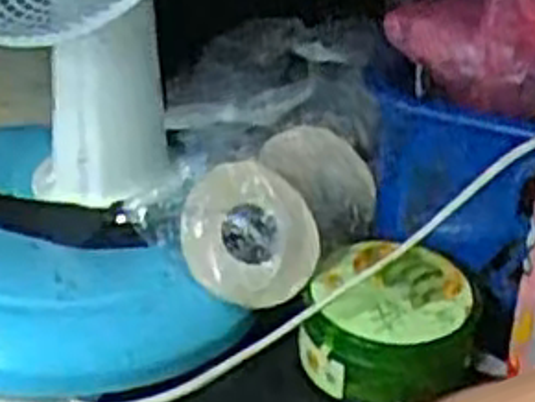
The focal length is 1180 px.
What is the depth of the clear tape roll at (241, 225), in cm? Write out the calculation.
Endpoints: (249, 159), (249, 310)
Real size ~ 8.9 cm
Size in the image = 310 - 159 = 151 px
Distance = focal length * real size / size in the image = 1180 * 8.9 / 151 = 69.5 cm
